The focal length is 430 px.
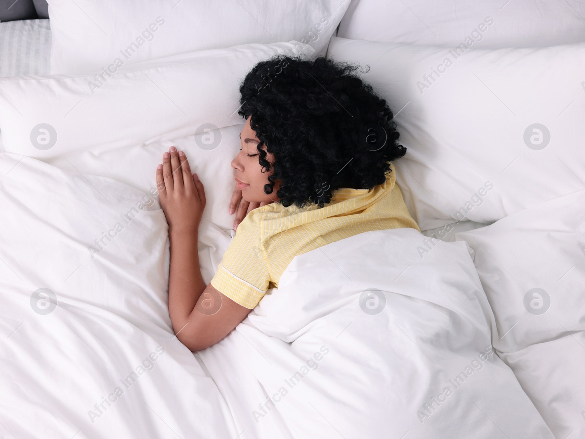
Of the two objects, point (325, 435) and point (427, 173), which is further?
point (427, 173)

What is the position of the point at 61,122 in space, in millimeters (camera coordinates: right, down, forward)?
(-534, -224, 990)

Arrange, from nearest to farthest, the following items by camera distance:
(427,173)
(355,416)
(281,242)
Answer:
(355,416)
(281,242)
(427,173)

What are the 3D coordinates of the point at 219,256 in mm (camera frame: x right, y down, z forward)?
(-190, 96, 1113)

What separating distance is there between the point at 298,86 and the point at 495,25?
0.66m

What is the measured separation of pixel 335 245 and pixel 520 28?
87cm

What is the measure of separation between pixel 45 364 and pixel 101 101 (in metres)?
0.59

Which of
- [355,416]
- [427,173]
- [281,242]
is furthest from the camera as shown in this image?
[427,173]

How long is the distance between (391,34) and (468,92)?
1.23ft

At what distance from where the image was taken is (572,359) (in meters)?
0.90

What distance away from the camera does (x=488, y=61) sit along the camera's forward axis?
43.5 inches

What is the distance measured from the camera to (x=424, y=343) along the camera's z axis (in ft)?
2.65

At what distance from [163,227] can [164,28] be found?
0.53m

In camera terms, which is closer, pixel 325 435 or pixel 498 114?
pixel 325 435

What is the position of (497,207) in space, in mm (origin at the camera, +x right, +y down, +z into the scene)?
(535, -31, 1123)

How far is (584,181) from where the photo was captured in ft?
3.41

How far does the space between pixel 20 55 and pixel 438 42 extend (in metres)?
1.28

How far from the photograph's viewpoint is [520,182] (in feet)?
3.54

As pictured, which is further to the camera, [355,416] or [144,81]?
[144,81]

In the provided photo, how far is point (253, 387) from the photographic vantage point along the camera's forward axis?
2.93ft

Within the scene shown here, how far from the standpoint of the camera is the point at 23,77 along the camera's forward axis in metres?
1.00

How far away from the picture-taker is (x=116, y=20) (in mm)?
1107

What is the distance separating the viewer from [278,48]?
116 centimetres
